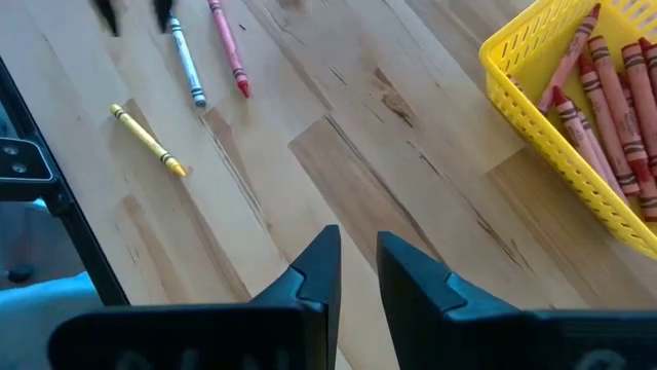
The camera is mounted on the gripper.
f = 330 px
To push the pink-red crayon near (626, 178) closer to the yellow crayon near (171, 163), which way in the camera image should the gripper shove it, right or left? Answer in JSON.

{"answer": "left"}

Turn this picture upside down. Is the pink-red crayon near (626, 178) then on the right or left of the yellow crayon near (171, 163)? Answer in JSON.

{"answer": "left"}

